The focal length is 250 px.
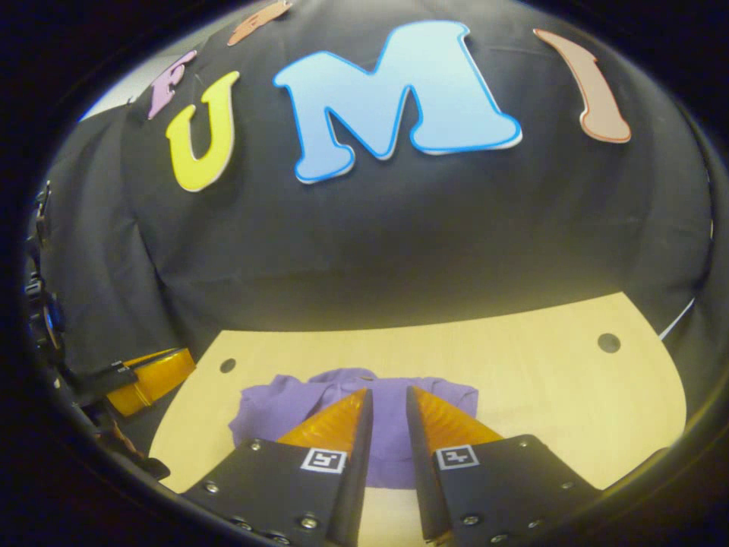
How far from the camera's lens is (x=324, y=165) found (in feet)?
1.170

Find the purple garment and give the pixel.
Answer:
(389, 431)

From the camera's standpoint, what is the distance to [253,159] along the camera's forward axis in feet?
1.251

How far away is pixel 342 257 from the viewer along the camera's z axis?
44.3 cm

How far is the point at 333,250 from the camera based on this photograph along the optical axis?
439mm

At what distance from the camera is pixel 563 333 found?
1.094 feet

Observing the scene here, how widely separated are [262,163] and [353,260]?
0.274m

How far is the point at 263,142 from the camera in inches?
14.18

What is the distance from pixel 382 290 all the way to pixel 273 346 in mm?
318

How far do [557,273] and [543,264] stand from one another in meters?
0.048

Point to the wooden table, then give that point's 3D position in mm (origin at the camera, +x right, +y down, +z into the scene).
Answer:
(547, 380), at (286, 193, 270)

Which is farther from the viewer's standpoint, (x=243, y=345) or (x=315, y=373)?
(x=243, y=345)

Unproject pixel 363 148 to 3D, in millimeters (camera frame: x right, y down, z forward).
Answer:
(-6, -214, 325)

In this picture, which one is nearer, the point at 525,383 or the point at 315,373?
the point at 525,383

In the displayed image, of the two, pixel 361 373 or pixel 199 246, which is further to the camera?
pixel 199 246

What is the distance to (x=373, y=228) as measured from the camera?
0.396 meters

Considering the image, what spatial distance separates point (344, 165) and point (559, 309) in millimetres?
522

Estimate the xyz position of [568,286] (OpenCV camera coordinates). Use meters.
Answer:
(0.411, 0.028, 0.367)

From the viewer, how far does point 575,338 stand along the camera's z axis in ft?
1.022
